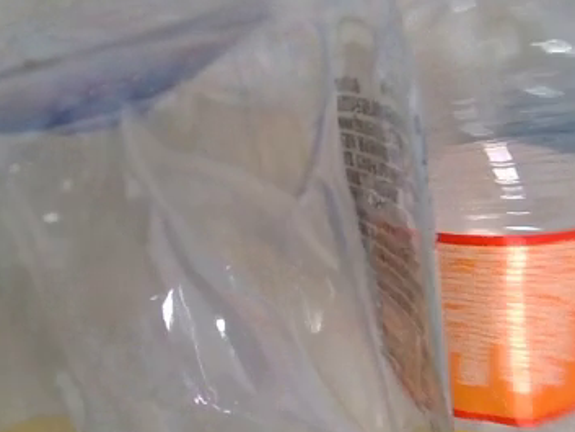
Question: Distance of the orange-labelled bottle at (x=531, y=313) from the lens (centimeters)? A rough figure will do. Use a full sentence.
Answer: Along the camera's viewing axis, the orange-labelled bottle at (x=531, y=313) is 12 centimeters out.

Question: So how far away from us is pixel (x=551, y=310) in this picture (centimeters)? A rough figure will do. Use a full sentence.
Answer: The range from the camera to pixel (x=551, y=310) is 12 centimeters.

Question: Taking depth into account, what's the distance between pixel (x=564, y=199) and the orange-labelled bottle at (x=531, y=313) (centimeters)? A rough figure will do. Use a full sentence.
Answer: The actual distance between pixel (x=564, y=199) and the orange-labelled bottle at (x=531, y=313) is close to 2 centimeters.

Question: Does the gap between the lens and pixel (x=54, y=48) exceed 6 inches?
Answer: nope

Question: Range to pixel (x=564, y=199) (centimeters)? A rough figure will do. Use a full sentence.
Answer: In this image, the depth of pixel (x=564, y=199) is roughly 12 centimeters.

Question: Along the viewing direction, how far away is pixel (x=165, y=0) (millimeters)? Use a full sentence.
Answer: In this image, the depth of pixel (x=165, y=0) is roughly 117 millimeters.

